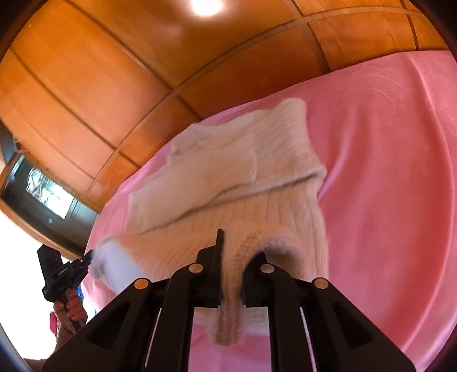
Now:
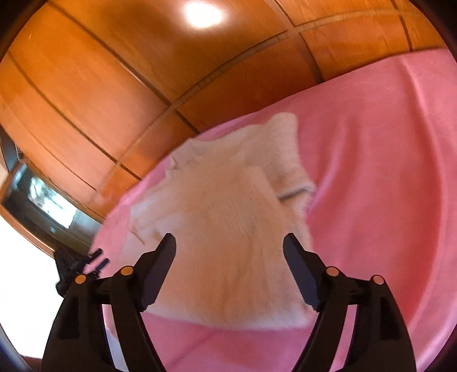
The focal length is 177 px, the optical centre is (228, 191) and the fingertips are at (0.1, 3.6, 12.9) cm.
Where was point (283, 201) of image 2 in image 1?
[294, 185]
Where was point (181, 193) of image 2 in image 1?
[183, 178]
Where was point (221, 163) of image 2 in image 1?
[226, 147]
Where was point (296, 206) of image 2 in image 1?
[307, 190]
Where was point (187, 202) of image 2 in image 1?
[189, 187]
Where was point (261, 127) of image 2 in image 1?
[268, 112]
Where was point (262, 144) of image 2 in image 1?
[270, 128]
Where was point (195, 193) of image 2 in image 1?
[199, 177]
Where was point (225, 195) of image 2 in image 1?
[232, 179]
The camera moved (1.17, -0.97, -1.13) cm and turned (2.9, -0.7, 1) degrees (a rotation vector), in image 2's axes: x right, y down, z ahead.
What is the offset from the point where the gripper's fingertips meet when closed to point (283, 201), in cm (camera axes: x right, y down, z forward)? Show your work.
Same point in image 1: (294, 185)
Lens distortion: too large to triangulate
Estimated depth ≈ 19.7 cm
Right of the camera ≈ 6.4 cm
Down from the camera ≈ 1.1 cm
From the fingertips = (right, down, depth) − fingertips = (6.4, 1.1, 19.7) − (0.1, 3.6, 12.9) = (6.3, -2.5, 6.8) cm
Between the fingers? no
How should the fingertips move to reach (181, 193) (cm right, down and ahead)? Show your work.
Same point in image 1: (183, 178)
Lens distortion: small
With the camera's turn undone = (183, 178) rotated by (-2.9, 0.7, -1) degrees = (185, 188)
Disparity in y = 188 − 193 = -5 px, too small to triangulate
Estimated depth ≈ 34.3 cm
Right of the camera ≈ -9.3 cm
Down from the camera ≈ 0.3 cm
From the fingertips = (right, down, depth) − fingertips = (-9.3, 0.3, 34.3) − (0.1, 3.6, 12.9) = (-9.4, -3.3, 21.4) cm
Between the fingers? no
